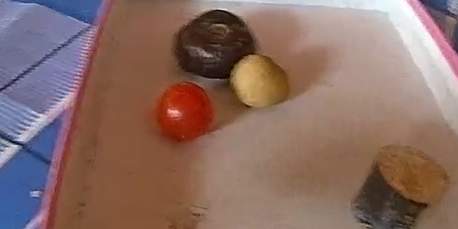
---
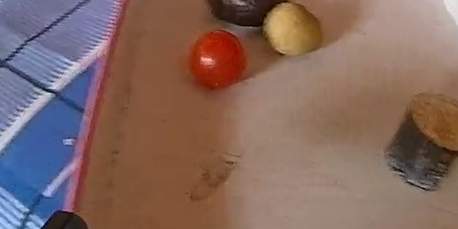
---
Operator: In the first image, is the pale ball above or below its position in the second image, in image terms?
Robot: below
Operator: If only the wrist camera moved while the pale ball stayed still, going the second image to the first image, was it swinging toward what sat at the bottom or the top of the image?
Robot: the top
